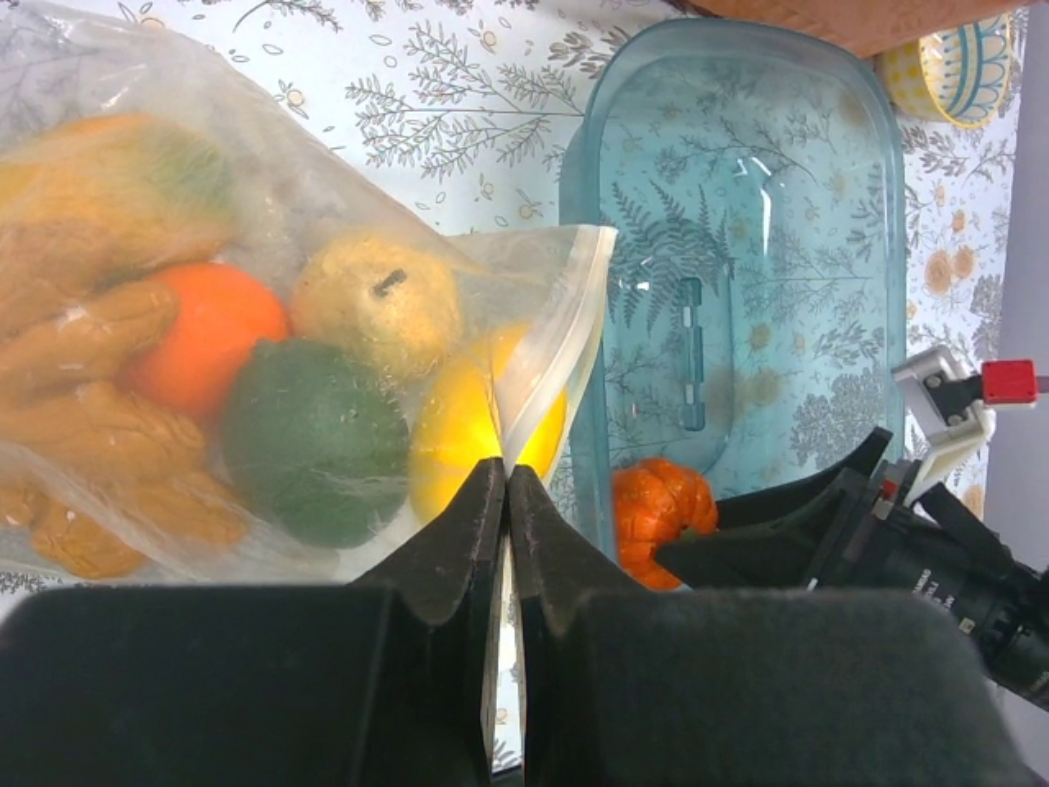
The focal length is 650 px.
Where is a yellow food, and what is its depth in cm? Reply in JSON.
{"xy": [372, 295], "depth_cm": 24.2}
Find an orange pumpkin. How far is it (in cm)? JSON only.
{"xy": [661, 499], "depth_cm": 37.9}
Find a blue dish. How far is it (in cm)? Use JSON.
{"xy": [738, 148], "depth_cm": 45.1}
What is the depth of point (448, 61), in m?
0.349
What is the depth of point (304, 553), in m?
0.232
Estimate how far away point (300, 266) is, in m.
0.264
